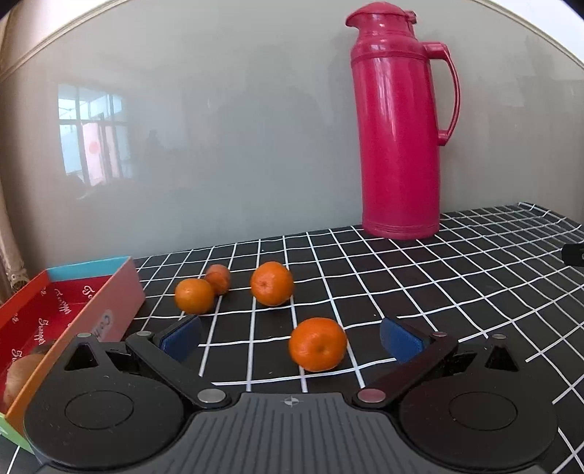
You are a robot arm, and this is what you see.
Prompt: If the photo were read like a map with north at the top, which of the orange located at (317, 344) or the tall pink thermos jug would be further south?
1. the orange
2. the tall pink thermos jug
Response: 1

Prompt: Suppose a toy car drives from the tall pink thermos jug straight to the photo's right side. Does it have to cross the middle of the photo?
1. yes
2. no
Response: 2

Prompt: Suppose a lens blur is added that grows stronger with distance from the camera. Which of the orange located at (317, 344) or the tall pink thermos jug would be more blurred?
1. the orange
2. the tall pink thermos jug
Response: 2

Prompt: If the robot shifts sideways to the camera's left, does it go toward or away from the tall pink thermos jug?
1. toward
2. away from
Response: 2

